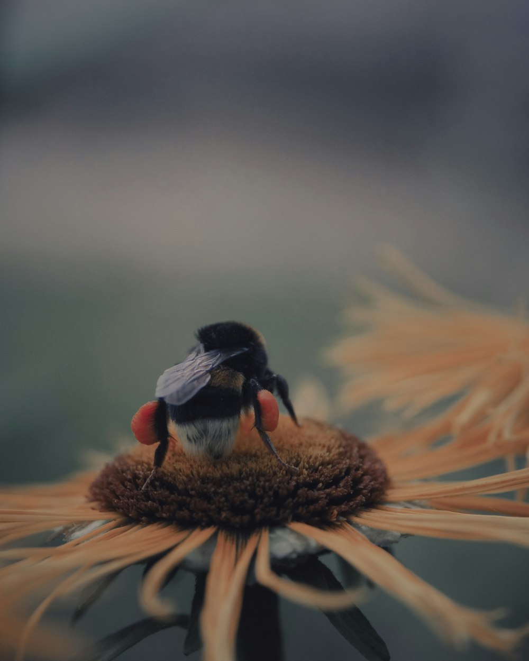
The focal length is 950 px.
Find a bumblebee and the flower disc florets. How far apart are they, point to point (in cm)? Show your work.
Bumblebee: at (213, 394), depth ≈ 11.0 cm
Flower disc florets: at (248, 483), depth ≈ 10.1 cm
Gap across the image ≈ 1.0 cm
Depth gap = 11.0 − 10.1 = 0.9 cm
Straight-line distance = √(gap across the image² + depth gap²) = √(1.0² + 0.9²) = 1.3 cm
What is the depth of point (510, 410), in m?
0.133
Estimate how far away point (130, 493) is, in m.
0.104
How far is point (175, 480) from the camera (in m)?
0.103
